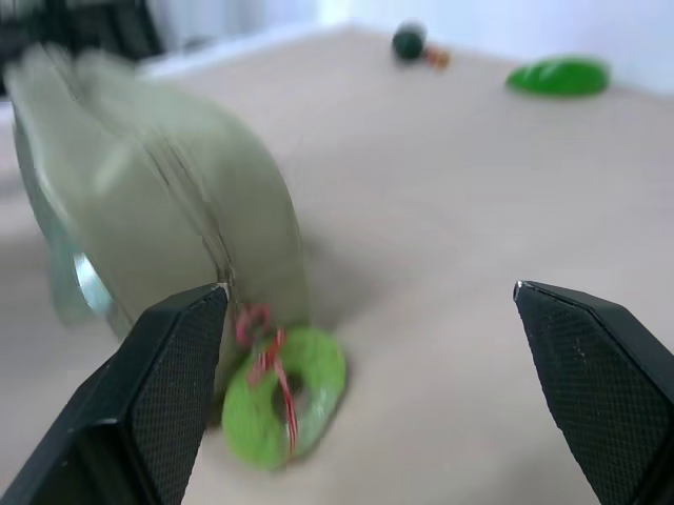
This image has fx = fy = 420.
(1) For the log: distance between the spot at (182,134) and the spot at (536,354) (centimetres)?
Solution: 14.6 centimetres
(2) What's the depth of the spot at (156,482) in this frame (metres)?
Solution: 0.062 metres
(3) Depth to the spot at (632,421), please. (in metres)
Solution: 0.064 metres
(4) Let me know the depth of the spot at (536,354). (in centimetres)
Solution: 9.4 centimetres
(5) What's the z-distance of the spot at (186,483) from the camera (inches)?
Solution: 2.9 inches
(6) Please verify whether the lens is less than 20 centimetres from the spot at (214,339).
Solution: yes
